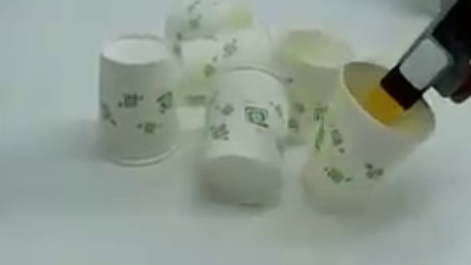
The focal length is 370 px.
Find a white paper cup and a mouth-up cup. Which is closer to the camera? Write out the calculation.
White paper cup: pixel (139, 64), depth ≈ 24.5 cm
Mouth-up cup: pixel (203, 20), depth ≈ 40.3 cm
Comparison: 24.5 < 40.3
Closer: white paper cup
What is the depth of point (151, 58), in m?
0.253
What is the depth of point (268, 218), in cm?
25.7
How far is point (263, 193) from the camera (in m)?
0.257
